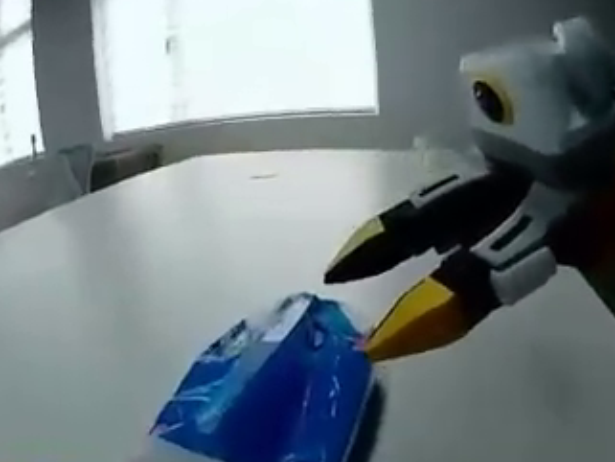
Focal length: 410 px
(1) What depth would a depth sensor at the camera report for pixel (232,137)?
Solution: I'd estimate 2.28 metres.
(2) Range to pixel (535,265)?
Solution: Estimated at 0.15 metres.
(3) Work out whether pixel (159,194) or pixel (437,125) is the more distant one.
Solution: The more distant is pixel (437,125).
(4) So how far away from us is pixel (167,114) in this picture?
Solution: 2.37 metres.
